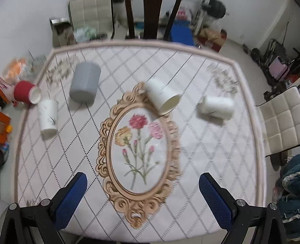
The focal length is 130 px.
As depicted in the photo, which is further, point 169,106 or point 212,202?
point 169,106

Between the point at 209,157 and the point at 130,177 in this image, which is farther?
the point at 209,157

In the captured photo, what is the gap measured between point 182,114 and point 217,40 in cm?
191.6

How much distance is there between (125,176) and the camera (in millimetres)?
307

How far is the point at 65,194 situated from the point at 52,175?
0.318 meters

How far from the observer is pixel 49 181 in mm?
271

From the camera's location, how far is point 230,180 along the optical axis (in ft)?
1.069

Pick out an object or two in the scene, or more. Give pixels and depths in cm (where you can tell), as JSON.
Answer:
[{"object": "dark wooden chair", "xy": [152, 10]}, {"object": "grey mug", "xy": [85, 85], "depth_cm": 31.6}, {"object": "red cup", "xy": [26, 92]}, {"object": "white paper cup", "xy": [48, 118], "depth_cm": 29.1}, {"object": "white padded chair", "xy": [286, 122]}, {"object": "white mug", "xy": [216, 108], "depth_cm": 35.4}]

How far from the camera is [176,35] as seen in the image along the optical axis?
4.468 ft

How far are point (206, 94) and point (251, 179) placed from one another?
33.6 cm

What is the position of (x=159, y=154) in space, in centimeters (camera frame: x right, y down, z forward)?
(2.4, 8.2, 33.8)

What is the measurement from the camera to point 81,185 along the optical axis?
3.62 inches

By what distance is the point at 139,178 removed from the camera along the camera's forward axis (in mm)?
309

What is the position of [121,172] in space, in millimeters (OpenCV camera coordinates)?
(-71, 124, 310)

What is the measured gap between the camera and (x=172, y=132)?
1.193 feet

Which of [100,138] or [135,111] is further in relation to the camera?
[135,111]

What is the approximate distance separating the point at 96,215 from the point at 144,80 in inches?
16.53

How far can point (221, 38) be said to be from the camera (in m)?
1.533
